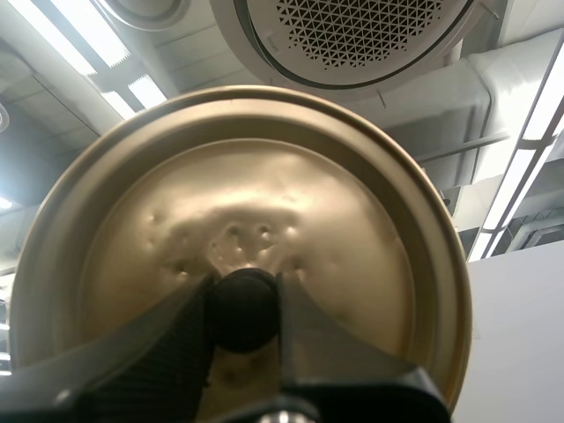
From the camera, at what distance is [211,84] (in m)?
2.325

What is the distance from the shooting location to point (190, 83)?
230.7cm

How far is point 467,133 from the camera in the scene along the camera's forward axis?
1.831 m

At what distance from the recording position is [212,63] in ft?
7.232

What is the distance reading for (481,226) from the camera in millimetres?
2704

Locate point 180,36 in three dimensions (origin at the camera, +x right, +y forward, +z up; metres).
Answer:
(-0.649, 2.042, 1.046)

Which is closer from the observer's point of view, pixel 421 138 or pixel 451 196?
pixel 421 138

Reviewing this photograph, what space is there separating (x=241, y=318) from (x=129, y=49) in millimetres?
1336

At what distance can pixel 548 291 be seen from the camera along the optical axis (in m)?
0.407

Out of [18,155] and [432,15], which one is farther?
[18,155]

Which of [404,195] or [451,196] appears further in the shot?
[451,196]

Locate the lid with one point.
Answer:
(263, 185)

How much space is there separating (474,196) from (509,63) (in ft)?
3.616

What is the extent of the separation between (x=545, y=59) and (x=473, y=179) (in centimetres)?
73.6

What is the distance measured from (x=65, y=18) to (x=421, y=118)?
1.538 metres

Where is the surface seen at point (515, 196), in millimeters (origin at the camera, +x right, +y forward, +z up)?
(1452, 2166, 92)

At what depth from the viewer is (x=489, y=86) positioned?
5.421ft

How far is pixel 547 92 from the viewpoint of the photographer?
1.456 m
